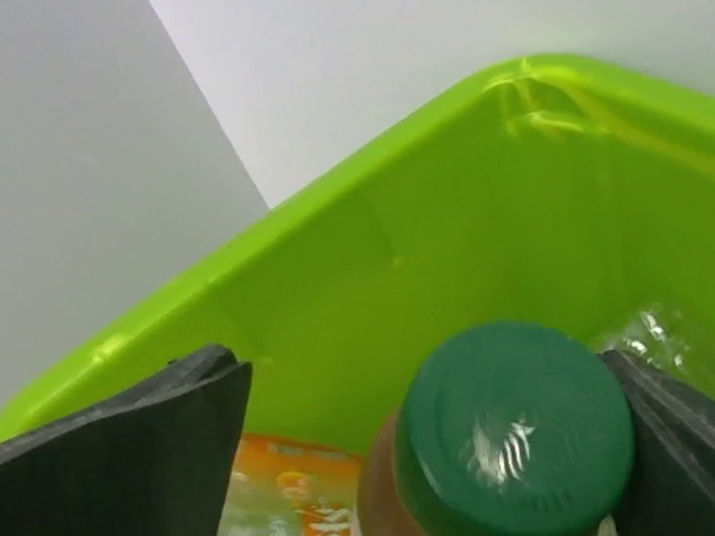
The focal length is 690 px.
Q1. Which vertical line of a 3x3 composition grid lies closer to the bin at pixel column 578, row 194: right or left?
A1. right

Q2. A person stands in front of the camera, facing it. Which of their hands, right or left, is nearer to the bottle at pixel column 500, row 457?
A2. left

